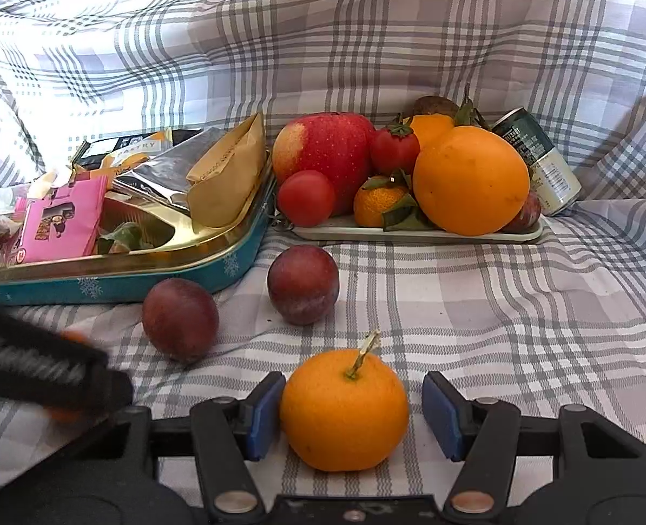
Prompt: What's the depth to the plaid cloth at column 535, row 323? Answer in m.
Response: 0.183 m

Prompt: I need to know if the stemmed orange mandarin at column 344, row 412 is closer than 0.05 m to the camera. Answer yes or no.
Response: no

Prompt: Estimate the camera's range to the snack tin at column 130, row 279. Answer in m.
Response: 0.199 m

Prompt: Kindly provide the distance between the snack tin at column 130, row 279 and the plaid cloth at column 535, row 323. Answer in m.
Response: 0.212 m

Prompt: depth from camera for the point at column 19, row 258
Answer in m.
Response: 0.218 m

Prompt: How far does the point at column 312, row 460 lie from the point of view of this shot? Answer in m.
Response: 0.114 m

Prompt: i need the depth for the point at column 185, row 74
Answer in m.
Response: 0.353 m

